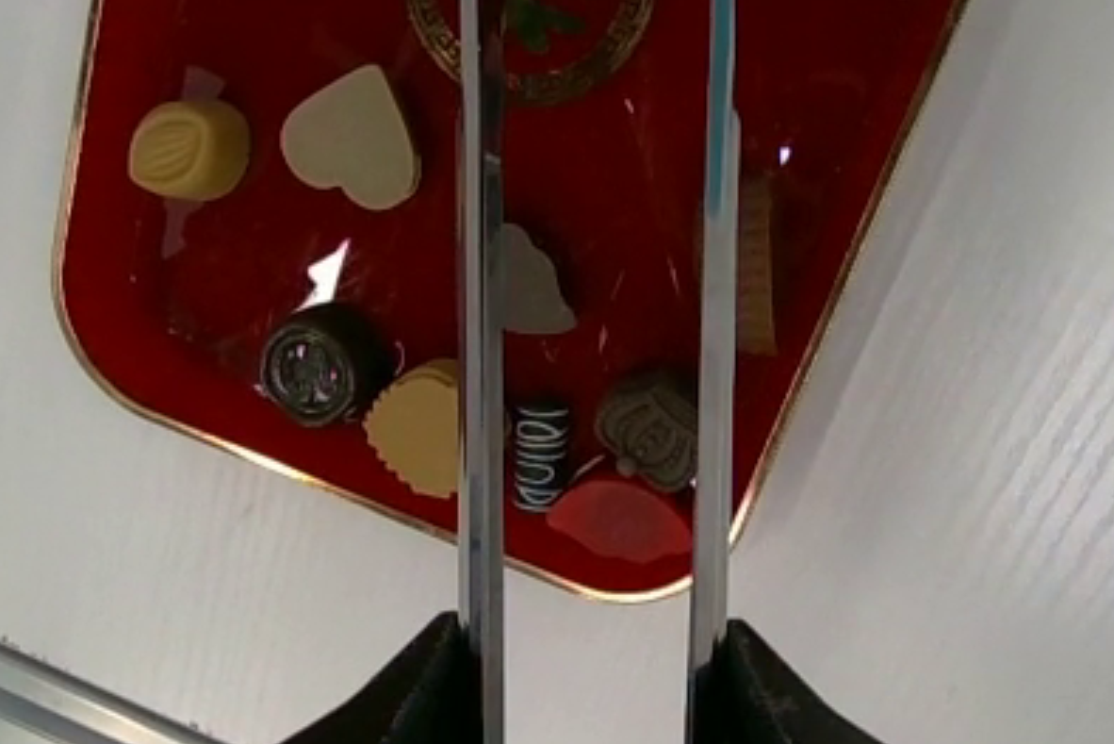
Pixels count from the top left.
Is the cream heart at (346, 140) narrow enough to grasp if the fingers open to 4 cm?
Yep
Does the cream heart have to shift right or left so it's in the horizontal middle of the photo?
Right
